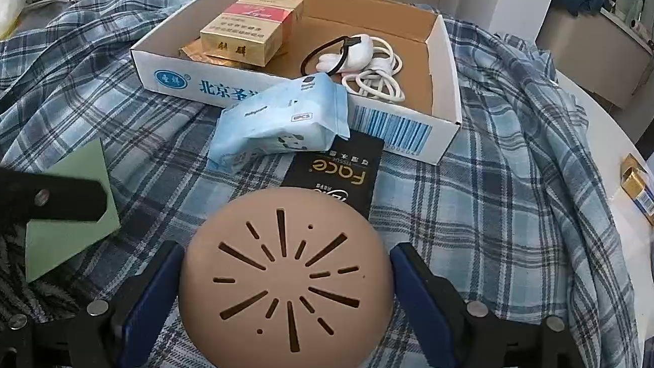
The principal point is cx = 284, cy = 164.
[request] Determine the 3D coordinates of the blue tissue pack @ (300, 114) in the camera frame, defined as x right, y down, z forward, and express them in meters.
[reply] [0.008, -0.023, 0.147]
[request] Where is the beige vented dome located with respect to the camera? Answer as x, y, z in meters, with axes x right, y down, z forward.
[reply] [0.001, 0.042, 0.102]
